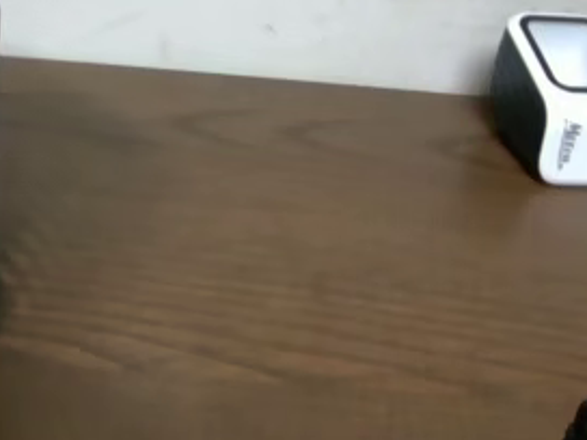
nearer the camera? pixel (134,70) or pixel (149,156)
pixel (149,156)
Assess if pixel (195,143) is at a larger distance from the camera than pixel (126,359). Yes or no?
yes
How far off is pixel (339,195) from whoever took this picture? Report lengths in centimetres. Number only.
47.0
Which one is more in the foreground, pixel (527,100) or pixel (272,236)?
pixel (272,236)
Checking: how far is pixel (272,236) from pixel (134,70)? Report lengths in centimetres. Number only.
25.7
